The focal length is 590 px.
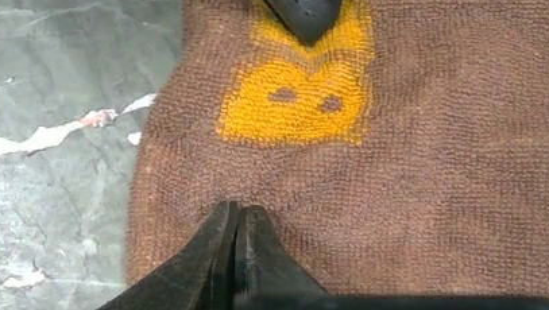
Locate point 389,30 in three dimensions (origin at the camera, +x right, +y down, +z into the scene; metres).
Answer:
(0.031, -0.034, 0.158)

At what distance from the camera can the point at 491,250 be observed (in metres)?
0.147

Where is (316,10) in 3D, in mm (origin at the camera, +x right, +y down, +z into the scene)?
(11, -37, 150)

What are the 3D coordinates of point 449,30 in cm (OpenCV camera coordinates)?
(4.7, -3.3, 15.6)

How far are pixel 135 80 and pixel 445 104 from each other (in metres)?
0.085

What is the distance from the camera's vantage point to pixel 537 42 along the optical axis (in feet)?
0.512

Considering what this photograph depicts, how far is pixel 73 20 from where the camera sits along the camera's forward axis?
0.167 m

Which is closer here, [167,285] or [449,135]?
[167,285]

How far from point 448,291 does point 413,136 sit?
0.040 m

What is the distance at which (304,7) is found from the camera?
0.148 meters

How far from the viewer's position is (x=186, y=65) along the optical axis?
15.8 cm

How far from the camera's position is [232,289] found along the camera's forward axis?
97 mm

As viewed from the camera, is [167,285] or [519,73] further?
[519,73]

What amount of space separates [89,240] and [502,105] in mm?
115

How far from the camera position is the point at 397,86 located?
15.4 cm

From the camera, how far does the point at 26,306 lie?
15.3 centimetres

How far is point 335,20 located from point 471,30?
0.036 m

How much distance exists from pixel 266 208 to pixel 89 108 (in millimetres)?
58

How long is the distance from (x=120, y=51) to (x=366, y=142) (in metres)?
0.074

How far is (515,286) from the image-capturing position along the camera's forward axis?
14.5cm
